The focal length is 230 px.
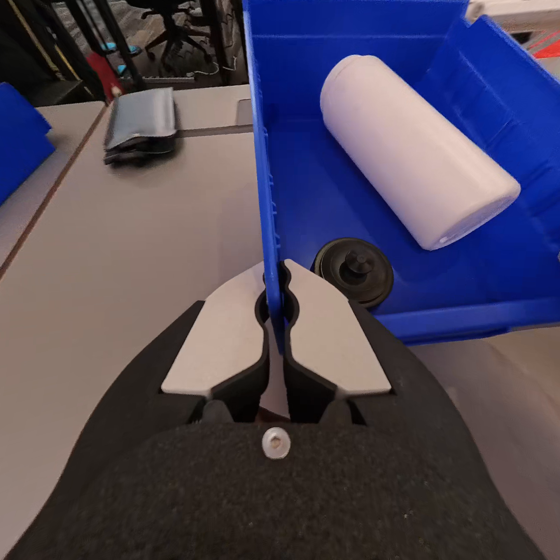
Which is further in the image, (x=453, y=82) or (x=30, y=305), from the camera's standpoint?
(x=30, y=305)

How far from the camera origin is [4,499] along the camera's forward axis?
0.595 ft

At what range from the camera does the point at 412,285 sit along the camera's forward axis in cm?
20.4

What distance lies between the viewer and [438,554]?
0.119ft

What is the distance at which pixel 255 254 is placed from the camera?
28.0 cm

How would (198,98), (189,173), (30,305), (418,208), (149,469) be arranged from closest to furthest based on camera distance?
1. (149,469)
2. (418,208)
3. (30,305)
4. (189,173)
5. (198,98)

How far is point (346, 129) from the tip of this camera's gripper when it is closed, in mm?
170

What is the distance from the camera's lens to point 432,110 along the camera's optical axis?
18.9cm

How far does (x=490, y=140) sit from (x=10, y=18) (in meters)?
1.247

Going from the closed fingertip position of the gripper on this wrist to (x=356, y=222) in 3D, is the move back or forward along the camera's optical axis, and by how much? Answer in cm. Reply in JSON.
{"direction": "forward", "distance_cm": 8.8}

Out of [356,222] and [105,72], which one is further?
[105,72]

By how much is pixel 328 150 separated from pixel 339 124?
4.1 centimetres

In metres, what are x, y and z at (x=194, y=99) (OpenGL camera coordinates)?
(-0.174, 0.367, -0.478)

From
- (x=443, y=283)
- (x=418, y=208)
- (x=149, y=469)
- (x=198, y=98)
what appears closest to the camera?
(x=149, y=469)

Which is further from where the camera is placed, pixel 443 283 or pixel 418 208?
pixel 443 283

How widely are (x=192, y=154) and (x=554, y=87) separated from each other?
0.408m

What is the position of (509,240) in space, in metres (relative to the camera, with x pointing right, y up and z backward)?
(0.186, 0.032, -0.190)

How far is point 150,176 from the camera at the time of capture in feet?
1.197

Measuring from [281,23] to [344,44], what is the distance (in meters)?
0.066

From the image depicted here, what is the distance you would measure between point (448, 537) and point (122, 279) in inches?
12.57

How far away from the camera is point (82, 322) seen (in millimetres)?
250

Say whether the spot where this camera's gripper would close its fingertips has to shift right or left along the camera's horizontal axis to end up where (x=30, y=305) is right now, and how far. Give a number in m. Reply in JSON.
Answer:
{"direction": "left", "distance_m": 0.280}

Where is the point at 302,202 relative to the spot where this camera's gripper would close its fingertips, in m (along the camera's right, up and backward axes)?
(0.024, 0.069, -0.097)

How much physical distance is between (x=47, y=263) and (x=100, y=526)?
36.8cm

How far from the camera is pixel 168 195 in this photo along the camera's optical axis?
0.341m

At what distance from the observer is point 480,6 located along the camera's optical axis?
25.6 cm

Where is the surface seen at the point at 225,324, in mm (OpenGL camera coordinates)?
(-19, -16, -83)
